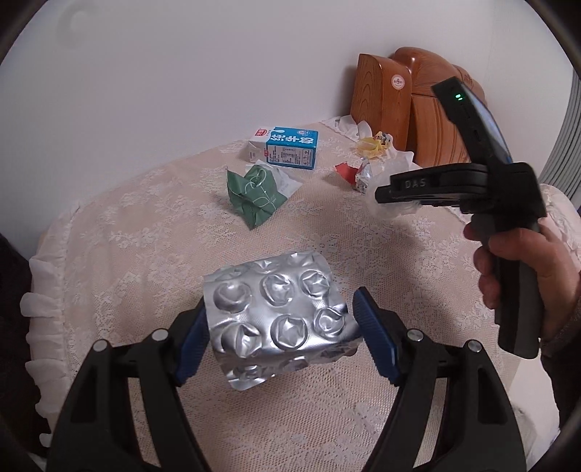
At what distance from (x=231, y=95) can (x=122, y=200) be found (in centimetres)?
25.8

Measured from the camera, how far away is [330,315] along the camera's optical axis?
0.342ft

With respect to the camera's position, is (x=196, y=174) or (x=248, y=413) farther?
(x=196, y=174)

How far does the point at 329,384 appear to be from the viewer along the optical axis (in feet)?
0.492

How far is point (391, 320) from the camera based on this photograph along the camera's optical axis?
0.083 meters

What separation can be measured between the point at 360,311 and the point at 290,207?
0.652ft

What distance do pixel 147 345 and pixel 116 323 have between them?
6.59 inches

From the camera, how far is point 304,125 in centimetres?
46.2

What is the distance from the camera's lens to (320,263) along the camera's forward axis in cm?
12.1

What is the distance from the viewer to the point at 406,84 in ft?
1.269

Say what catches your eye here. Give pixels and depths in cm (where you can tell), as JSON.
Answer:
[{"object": "folded silver pill blister pack", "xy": [280, 320], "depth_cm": 9.8}, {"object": "lace tablecloth", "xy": [145, 254]}]

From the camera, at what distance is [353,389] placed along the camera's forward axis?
0.477 feet

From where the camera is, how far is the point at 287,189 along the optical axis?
29.3 centimetres

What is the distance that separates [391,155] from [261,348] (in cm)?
42.0

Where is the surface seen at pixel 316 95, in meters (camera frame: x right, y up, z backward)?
(0.066, 0.312, -0.423)

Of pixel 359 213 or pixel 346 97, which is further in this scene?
pixel 346 97

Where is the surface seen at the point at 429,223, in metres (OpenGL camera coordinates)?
(0.203, 0.019, -0.272)

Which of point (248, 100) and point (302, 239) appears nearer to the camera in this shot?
point (302, 239)
